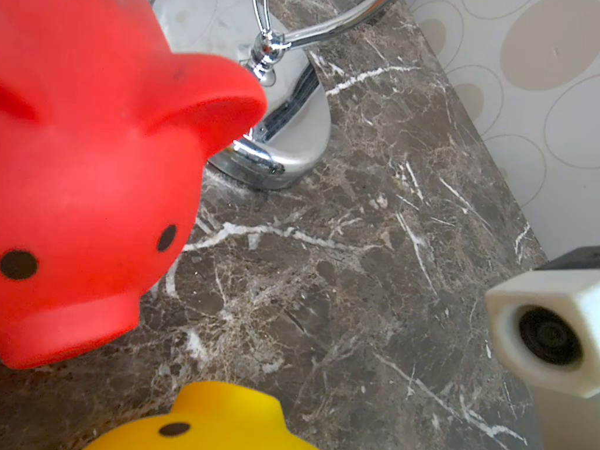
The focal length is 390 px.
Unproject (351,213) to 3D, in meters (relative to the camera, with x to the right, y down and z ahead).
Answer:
(0.035, -0.007, 0.316)

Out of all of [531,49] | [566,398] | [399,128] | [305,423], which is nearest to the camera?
[566,398]

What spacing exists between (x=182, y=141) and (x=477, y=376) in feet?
1.057

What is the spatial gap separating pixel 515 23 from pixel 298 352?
1.964 feet

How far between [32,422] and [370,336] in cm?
20.5

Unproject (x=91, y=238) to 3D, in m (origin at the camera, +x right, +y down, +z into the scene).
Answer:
(-0.044, 0.002, 0.076)

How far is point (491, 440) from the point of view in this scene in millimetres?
315

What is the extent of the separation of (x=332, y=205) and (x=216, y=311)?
13.8cm

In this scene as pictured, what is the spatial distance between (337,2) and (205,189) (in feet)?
1.104

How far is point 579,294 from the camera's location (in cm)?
13.3

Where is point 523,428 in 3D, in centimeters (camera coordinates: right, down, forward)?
(17.3, 15.5, 35.5)

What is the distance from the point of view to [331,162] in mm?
328

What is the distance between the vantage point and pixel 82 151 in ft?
0.230

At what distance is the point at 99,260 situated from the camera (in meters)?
0.080

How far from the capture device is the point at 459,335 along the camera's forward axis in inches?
13.66

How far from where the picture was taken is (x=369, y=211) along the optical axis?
334 millimetres

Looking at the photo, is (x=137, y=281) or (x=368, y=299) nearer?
(x=137, y=281)

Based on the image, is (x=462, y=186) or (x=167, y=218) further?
(x=462, y=186)

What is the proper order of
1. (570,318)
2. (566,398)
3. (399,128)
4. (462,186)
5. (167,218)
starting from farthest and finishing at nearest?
(462,186) → (399,128) → (566,398) → (570,318) → (167,218)

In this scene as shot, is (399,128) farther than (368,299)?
Yes

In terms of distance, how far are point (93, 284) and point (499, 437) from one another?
0.337m

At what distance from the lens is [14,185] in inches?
2.46

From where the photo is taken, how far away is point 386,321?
0.948 feet
